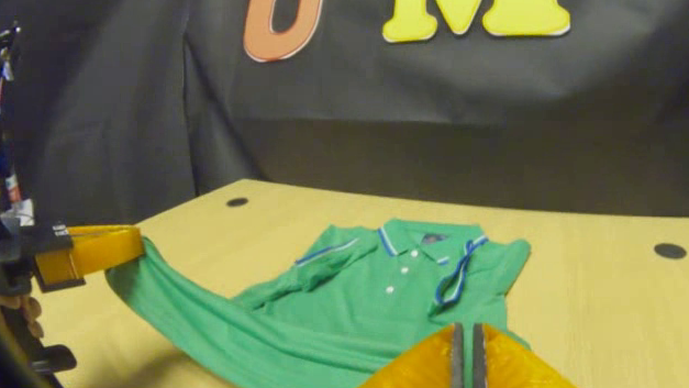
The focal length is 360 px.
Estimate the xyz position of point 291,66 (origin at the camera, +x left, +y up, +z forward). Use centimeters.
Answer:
(14.2, 32.4, 76.8)

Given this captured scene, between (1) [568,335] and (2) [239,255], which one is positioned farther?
(2) [239,255]

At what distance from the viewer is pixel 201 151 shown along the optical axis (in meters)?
1.026

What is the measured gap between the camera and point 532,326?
307 millimetres

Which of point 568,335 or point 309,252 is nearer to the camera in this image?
point 568,335

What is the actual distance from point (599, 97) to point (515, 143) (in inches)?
6.75

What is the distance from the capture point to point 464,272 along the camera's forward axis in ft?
1.336

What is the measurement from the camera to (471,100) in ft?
1.814

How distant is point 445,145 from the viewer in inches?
24.24

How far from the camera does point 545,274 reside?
1.267 feet

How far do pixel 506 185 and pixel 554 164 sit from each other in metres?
0.102

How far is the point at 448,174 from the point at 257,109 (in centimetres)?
51.4

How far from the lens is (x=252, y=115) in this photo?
0.866 m

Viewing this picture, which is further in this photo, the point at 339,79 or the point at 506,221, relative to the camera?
the point at 339,79

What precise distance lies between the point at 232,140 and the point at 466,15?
0.707 metres

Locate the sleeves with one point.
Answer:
(471, 269)

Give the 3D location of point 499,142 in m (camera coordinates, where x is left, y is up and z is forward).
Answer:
(-0.264, 0.102, 0.554)

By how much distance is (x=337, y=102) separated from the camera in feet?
2.349
